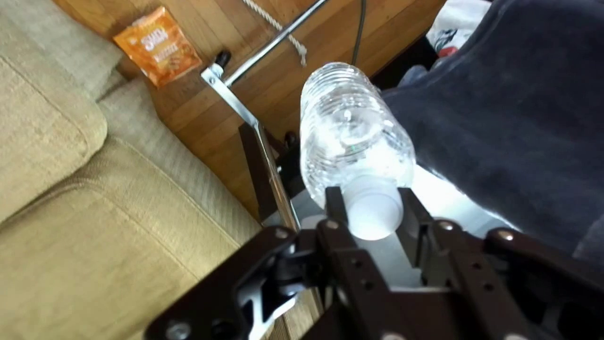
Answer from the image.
Q1. Which one is deeper in the image, the tan cushioned seat at (94, 226) or the orange packet at (160, 46)?
A1. the orange packet

Q2. Does the orange packet at (160, 46) measure less than 27 centimetres from side to side?
A2. yes

Q3. distance the orange packet at (160, 46) and the tan cushioned seat at (94, 226)
Roughly is fine. Don't use digits.
A3. forty-nine centimetres

